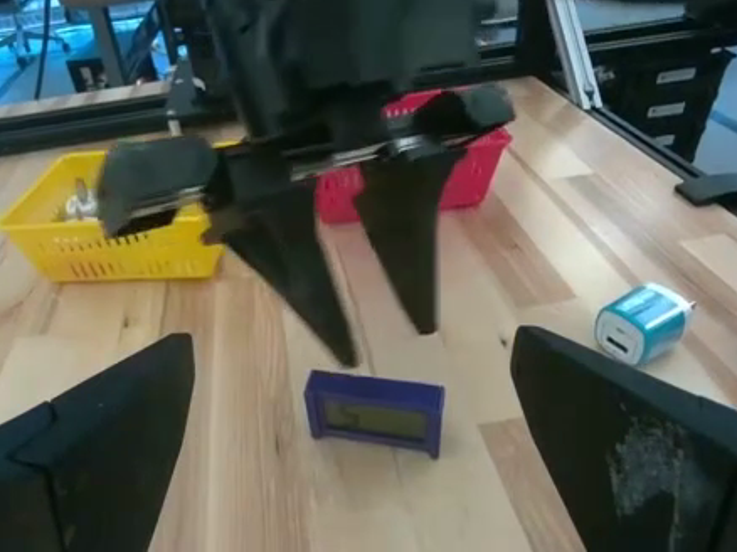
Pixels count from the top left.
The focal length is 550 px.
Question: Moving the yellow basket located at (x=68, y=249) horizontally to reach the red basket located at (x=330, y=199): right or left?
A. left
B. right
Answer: B

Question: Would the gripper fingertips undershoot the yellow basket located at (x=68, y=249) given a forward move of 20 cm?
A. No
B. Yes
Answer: B

